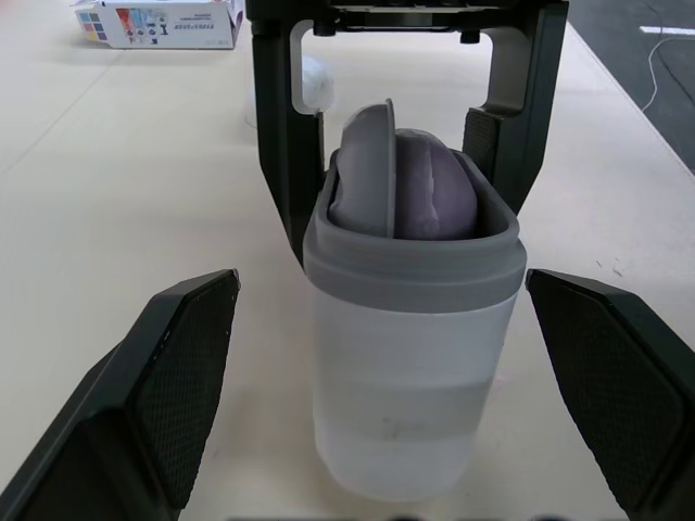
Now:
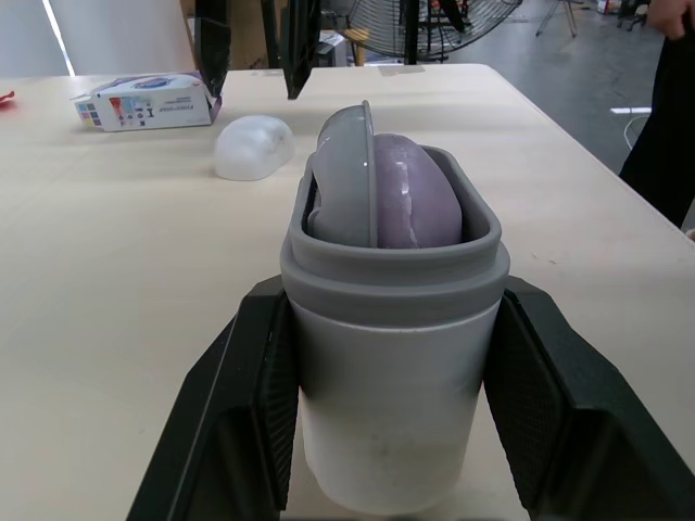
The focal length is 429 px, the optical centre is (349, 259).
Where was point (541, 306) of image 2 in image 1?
on the gripper
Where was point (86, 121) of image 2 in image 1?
[89, 33]
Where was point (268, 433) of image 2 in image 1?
on the gripper
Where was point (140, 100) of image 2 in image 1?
[152, 14]
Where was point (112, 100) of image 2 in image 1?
[119, 11]
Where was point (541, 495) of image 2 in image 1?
on the gripper
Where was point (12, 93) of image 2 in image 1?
out of view
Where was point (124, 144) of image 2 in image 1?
[135, 67]
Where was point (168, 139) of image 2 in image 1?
[186, 64]
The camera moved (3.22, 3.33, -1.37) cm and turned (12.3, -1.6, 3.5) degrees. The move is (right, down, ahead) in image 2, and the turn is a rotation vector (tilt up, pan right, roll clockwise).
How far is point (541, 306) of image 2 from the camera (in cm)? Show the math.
Match in image 1: it moves with the camera, so can't triangulate
Depth by eye ≈ 7.4 cm
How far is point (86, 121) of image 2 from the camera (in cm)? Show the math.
Match in image 1: (89, 33)
Lens distortion: small
Corrected for the turn = (89, 33) rotated by (-12.3, 1.6, -3.5) degrees = (115, 157)
Shift in y = 157 - 121 = 36 px
Pixels from centre = 157 - 259 = -102 px
Depth = (focal length × move down - pixels from centre × move ahead) / shift = (429 × 3.33 - (-102) × (-1.37)) / 36 = (1428.57 - 139.74) / 36 = 1288.83 / 36 = 35.8 cm
